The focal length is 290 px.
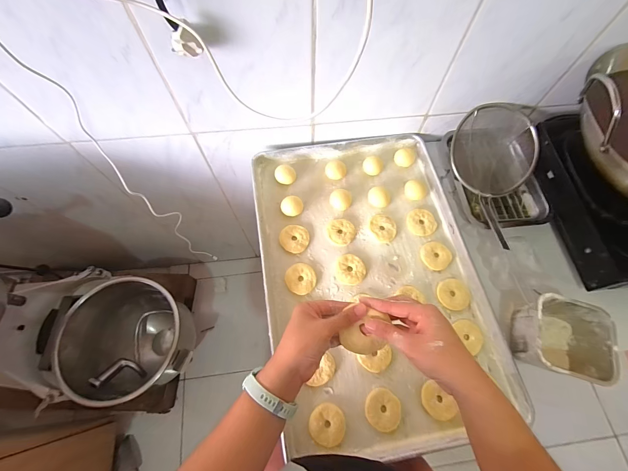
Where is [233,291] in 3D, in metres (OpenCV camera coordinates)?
(-0.353, 0.245, 1.268)

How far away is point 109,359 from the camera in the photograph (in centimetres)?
94.1

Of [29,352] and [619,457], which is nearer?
[29,352]

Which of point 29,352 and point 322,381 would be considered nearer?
point 322,381

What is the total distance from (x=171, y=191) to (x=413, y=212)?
0.613 meters

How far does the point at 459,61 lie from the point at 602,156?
0.904ft

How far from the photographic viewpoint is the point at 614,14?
47.7cm

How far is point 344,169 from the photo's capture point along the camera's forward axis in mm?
643

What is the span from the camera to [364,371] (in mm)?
501

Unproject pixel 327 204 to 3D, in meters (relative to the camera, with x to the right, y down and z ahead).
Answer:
(0.030, -0.067, 0.630)

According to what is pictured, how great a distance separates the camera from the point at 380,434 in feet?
1.526

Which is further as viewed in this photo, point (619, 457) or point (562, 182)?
point (619, 457)

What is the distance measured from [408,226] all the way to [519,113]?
345 millimetres

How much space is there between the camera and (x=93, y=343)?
2.987 ft

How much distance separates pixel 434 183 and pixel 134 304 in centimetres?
104.4

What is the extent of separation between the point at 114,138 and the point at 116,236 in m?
0.535

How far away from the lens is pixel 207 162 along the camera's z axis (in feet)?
2.260

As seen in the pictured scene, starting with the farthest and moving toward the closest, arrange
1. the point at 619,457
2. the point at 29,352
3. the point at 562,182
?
the point at 619,457
the point at 29,352
the point at 562,182

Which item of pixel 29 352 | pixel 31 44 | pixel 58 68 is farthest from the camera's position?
pixel 29 352

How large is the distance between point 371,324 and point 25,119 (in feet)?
2.581

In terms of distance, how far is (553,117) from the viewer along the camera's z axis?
66.4cm

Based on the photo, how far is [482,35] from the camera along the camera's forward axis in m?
0.486

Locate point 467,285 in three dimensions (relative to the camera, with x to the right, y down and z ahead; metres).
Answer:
(0.299, 0.097, 0.565)
